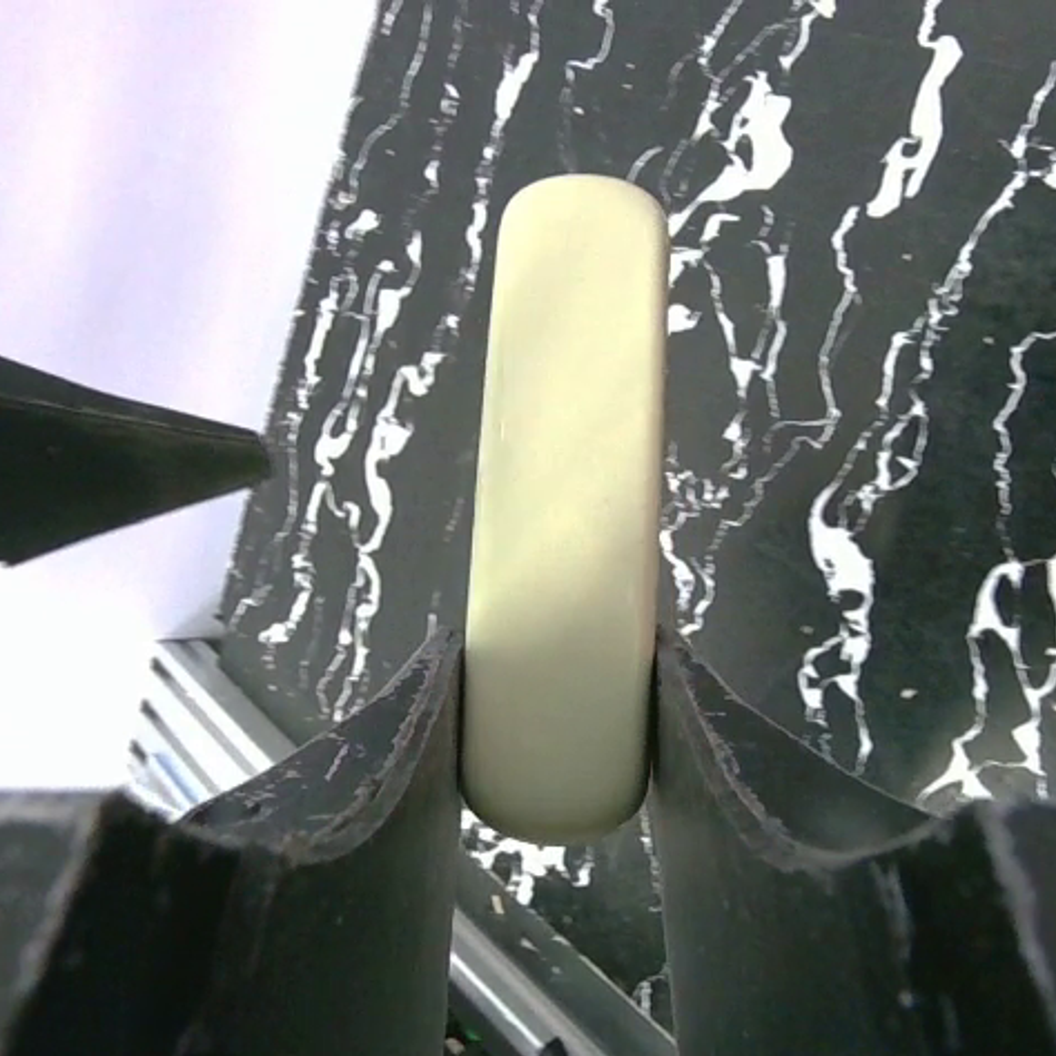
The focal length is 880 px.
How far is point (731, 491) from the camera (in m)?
0.29
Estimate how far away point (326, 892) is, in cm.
6.1
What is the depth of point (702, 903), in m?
0.09
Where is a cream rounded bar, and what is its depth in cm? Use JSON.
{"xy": [560, 622], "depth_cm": 12.5}
